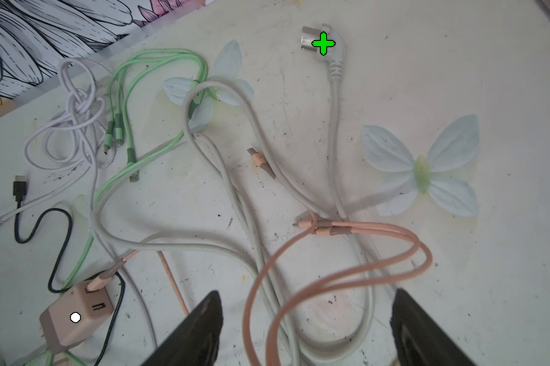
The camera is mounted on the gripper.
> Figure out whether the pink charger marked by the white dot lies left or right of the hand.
left
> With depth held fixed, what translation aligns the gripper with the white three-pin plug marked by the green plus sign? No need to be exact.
right 2 centimeters, up 9 centimeters
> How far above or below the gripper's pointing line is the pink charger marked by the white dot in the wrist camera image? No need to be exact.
down 13 centimeters
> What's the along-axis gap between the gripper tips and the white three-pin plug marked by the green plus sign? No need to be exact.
19 centimeters
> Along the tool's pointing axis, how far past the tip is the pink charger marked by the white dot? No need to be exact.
8 centimeters
